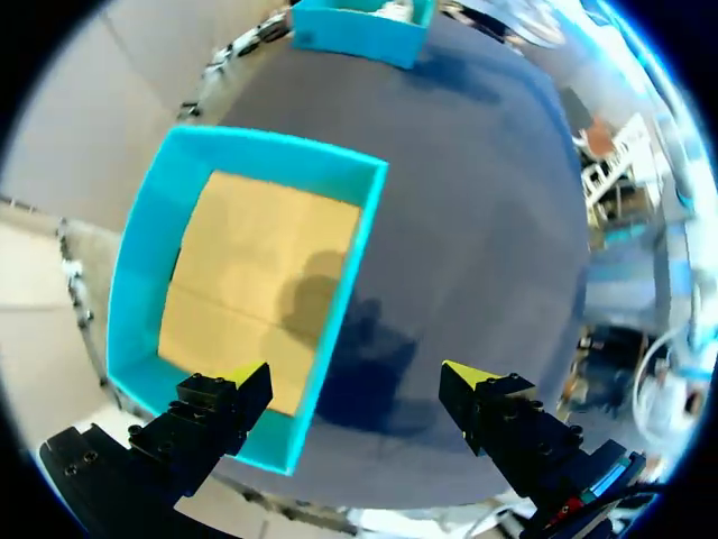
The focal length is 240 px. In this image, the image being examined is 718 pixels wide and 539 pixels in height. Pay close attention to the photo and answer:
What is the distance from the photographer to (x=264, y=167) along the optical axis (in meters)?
0.298

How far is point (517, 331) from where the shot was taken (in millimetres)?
390

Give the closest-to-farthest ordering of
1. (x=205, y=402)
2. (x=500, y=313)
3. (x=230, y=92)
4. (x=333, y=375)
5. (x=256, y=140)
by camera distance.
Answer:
1. (x=205, y=402)
2. (x=256, y=140)
3. (x=333, y=375)
4. (x=500, y=313)
5. (x=230, y=92)

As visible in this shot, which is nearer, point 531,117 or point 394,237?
point 394,237

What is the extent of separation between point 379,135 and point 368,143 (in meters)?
0.030

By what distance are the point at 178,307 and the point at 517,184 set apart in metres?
0.715

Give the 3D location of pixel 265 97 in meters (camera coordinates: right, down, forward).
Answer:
(-0.191, -0.370, 0.364)

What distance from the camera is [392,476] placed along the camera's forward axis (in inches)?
13.62

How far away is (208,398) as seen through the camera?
0.062 m

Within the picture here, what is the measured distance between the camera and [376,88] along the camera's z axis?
392 mm

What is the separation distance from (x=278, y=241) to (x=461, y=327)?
332mm

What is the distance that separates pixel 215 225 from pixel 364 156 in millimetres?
264

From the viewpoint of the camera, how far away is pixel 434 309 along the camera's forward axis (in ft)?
1.219

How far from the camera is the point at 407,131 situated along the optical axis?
0.389 meters

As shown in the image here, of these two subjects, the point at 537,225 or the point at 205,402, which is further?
the point at 537,225

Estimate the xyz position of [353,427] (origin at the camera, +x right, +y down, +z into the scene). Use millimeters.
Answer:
(-5, 259, 345)

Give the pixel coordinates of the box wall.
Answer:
(338, 303)

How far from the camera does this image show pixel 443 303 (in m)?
0.374
